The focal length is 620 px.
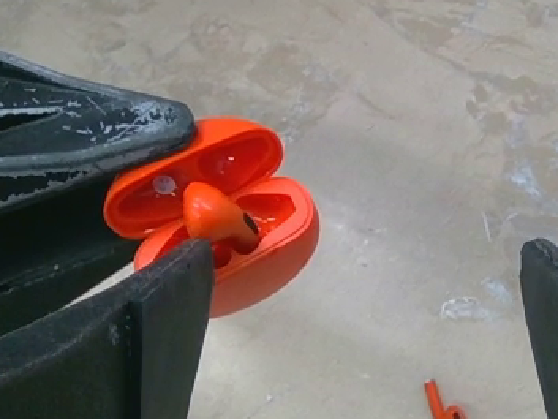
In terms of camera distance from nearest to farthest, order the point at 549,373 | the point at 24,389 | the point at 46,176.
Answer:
1. the point at 24,389
2. the point at 549,373
3. the point at 46,176

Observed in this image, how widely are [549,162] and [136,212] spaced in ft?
0.917

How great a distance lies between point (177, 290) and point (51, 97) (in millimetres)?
73

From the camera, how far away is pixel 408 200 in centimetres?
37.4

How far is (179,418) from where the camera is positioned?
0.427 feet

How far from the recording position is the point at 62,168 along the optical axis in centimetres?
15.2

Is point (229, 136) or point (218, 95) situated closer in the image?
point (229, 136)

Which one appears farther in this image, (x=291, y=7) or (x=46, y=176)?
(x=291, y=7)

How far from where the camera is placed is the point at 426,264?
0.353m

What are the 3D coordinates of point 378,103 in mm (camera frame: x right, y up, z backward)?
(67, 71, -410)

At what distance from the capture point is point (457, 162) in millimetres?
375

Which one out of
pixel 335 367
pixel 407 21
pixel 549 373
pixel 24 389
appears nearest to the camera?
pixel 24 389

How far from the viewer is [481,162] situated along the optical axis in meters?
0.371

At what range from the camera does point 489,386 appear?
0.314 meters

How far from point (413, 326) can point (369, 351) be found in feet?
0.092

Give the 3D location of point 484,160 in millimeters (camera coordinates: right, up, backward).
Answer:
(127, 30, -371)

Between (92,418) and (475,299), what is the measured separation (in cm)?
27.9

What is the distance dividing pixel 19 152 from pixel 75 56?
15.02 inches

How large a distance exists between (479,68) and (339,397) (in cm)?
23.0

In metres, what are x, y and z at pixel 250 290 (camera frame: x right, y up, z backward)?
(-0.007, -0.021, -0.170)

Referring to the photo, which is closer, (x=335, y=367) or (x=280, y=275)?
(x=280, y=275)

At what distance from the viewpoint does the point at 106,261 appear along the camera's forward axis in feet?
0.579

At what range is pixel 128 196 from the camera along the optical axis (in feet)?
0.529
